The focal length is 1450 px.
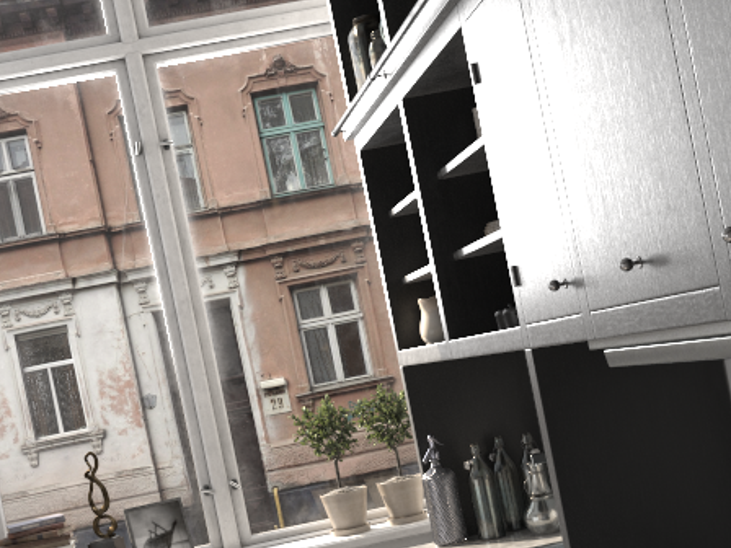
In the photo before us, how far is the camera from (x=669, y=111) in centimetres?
209

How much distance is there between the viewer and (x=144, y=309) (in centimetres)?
541

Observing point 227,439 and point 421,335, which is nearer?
point 421,335

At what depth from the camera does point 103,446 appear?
535cm

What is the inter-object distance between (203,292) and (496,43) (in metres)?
2.75

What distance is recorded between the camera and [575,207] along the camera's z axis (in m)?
2.59

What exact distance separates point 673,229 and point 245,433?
346 centimetres

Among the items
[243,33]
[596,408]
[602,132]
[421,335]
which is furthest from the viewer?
[243,33]

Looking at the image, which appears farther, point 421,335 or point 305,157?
point 305,157

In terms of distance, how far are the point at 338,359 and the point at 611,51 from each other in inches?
131

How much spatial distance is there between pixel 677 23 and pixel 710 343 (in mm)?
468

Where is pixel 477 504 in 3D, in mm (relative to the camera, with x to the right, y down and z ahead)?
(346, 714, 4453)

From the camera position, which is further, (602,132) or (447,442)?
(447,442)

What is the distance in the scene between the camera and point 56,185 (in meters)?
5.41

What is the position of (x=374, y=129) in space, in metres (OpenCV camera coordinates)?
(0.02, -0.42, 4.34)

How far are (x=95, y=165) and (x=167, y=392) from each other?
890 millimetres

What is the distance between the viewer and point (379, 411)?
211 inches

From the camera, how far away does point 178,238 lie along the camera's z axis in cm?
541

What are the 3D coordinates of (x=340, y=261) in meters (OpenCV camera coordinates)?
(-0.10, -0.04, 5.53)

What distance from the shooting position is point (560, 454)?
3.04m

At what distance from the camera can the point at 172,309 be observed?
5.41 m

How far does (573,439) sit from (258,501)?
256 centimetres

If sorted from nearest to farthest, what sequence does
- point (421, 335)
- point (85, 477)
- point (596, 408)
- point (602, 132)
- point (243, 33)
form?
1. point (602, 132)
2. point (596, 408)
3. point (421, 335)
4. point (85, 477)
5. point (243, 33)
